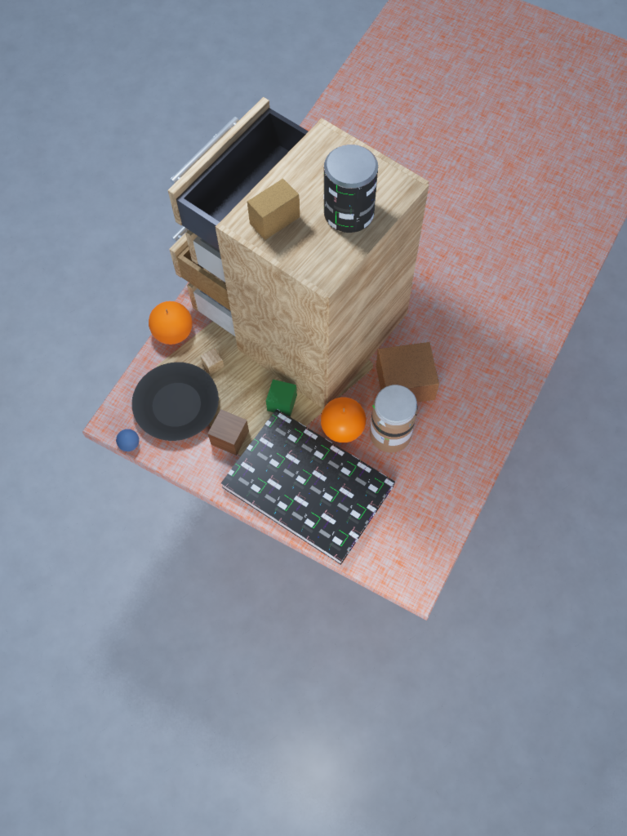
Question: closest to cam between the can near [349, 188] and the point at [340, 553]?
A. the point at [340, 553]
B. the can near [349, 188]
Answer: B.

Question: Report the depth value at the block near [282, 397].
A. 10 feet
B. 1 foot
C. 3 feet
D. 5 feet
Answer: D.

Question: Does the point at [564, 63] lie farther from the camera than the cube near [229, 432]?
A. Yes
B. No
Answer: A.

